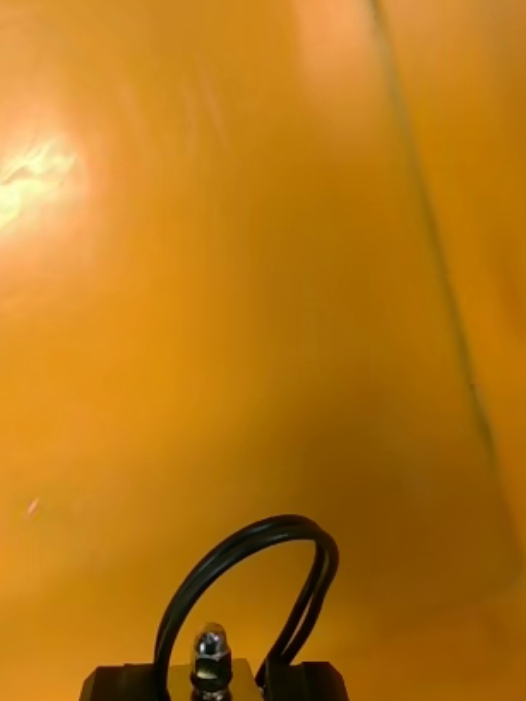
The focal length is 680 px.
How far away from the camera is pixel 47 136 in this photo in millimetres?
150

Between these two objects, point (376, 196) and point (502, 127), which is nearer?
point (502, 127)

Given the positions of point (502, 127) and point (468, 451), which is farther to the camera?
point (468, 451)

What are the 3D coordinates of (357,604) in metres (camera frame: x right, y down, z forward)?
(0.026, 0.072, 0.190)

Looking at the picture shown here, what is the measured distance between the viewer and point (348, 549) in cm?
18.6

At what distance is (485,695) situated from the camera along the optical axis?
174mm

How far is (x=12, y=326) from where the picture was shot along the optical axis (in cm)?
15.8

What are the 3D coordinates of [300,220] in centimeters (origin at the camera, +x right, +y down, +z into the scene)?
(0.9, -3.1, 16.4)

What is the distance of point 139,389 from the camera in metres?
0.166

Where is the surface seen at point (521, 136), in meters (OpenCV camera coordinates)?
(0.045, -0.037, 0.121)

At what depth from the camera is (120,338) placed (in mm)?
163

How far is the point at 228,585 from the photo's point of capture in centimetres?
18.1

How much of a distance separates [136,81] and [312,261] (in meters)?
0.058

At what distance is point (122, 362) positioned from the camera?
0.539 ft

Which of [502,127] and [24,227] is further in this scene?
[24,227]

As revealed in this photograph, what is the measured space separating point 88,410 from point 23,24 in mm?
89

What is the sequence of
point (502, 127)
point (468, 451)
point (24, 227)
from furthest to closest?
point (468, 451)
point (24, 227)
point (502, 127)

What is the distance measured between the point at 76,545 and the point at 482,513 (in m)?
0.111

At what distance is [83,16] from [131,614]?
5.87 inches

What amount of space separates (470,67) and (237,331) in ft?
0.250

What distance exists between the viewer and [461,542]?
19.1cm

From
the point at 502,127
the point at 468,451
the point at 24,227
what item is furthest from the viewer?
the point at 468,451

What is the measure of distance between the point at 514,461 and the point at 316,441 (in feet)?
0.164
